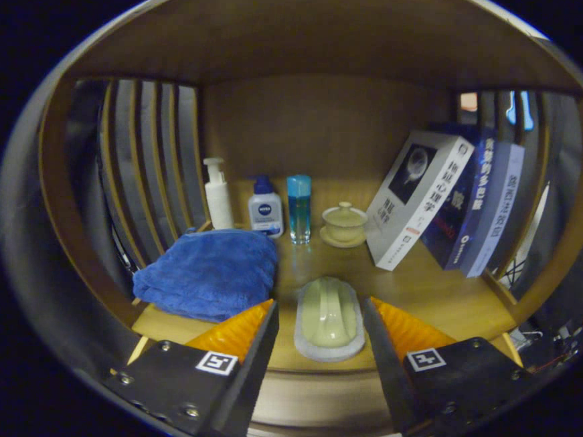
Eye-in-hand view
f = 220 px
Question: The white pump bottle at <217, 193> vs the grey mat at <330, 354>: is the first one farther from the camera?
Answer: Yes

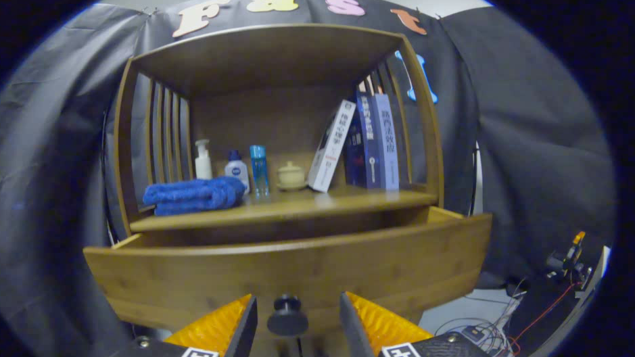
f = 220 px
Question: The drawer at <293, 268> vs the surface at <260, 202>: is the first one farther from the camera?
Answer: No

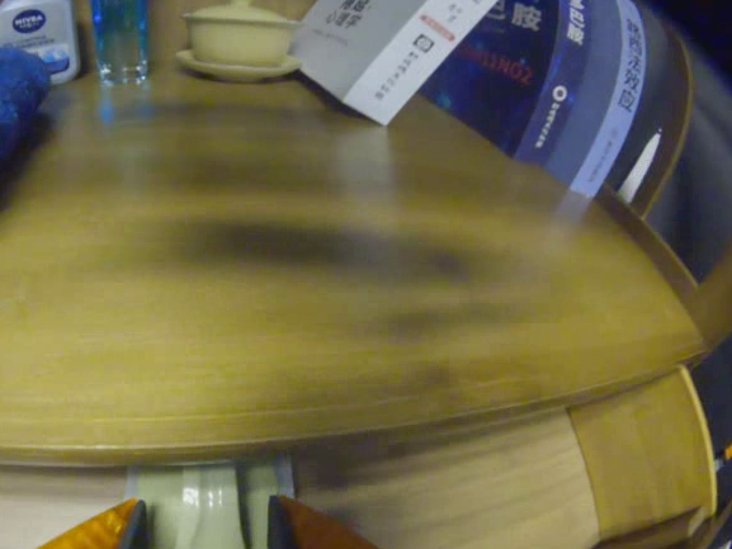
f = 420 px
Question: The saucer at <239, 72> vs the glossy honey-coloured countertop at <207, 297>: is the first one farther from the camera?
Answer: Yes

